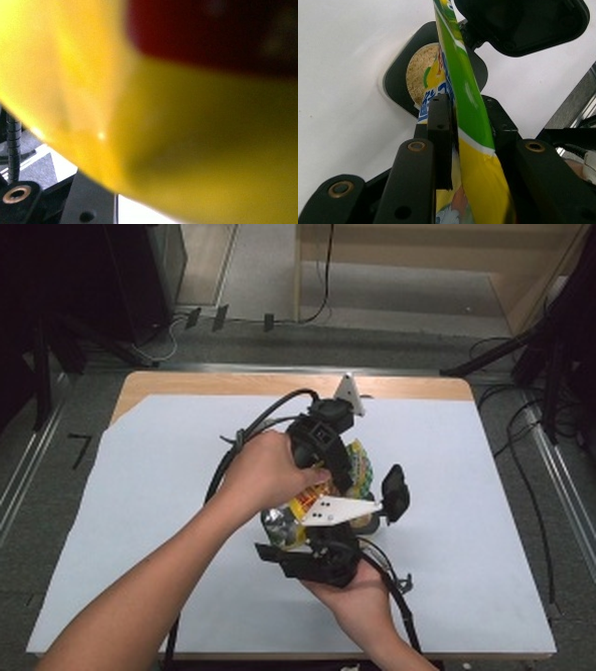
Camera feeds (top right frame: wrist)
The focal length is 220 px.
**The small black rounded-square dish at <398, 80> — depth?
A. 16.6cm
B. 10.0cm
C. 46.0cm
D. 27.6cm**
A

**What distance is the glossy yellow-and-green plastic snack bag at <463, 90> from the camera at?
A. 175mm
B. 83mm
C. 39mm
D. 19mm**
B

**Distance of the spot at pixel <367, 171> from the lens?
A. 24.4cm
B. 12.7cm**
A

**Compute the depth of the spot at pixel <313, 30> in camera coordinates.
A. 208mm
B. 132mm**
A

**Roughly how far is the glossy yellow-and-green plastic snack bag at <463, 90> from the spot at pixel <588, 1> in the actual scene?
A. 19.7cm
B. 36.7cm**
B

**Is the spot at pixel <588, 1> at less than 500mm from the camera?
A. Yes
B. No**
A

